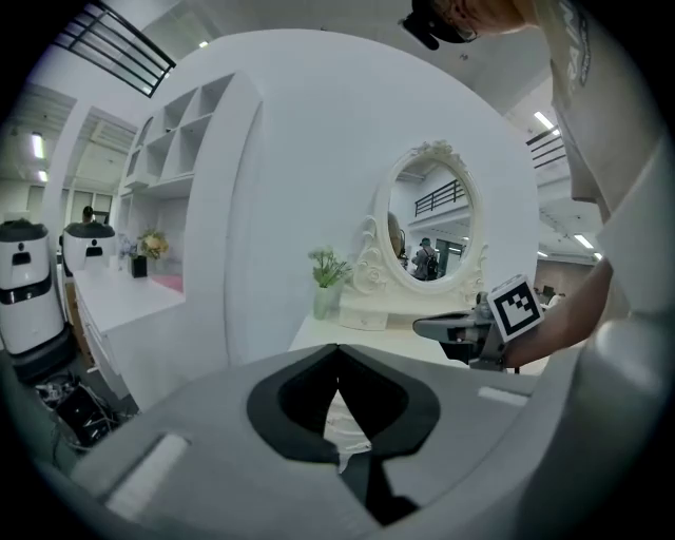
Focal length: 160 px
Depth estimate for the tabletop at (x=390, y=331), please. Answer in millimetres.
about 575 mm

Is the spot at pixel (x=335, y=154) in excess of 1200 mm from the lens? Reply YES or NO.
NO

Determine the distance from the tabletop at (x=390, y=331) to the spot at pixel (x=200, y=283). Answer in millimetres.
about 864 mm

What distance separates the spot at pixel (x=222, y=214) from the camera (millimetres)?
about 678 mm

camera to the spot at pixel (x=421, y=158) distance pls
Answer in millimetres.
about 595 mm

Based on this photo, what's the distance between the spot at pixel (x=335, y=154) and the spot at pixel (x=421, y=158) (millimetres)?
about 399 mm

